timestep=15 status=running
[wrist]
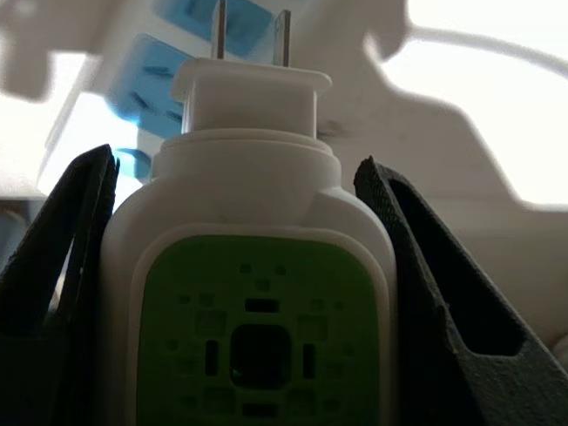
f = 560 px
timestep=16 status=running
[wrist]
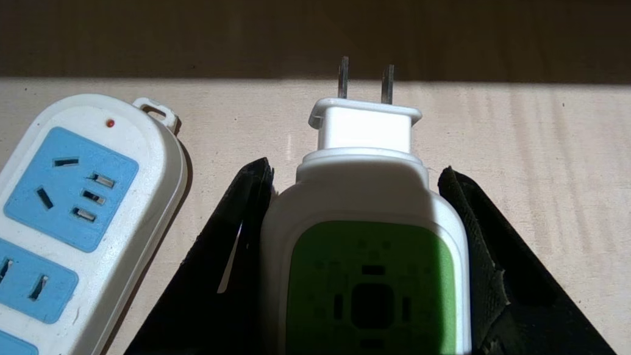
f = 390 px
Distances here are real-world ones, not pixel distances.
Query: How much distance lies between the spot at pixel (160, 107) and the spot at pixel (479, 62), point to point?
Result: 154 millimeters.
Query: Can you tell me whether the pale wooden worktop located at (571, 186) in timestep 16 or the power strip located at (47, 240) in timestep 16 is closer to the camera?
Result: The power strip.
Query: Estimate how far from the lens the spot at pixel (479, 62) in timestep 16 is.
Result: 196 millimeters.
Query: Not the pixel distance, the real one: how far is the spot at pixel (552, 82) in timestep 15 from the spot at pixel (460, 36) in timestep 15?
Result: 47 millimeters.
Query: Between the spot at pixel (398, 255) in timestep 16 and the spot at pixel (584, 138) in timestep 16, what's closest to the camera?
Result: The spot at pixel (398, 255) in timestep 16.
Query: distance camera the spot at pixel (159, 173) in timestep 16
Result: 148 millimeters.
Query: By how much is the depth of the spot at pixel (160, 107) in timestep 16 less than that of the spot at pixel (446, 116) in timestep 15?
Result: 77 millimeters.
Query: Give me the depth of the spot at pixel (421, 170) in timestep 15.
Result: 270 millimeters.
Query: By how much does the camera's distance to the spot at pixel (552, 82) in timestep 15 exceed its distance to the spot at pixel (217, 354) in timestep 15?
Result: 171 millimeters.
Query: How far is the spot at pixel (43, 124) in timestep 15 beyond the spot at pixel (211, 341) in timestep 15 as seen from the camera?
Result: 157 millimeters.
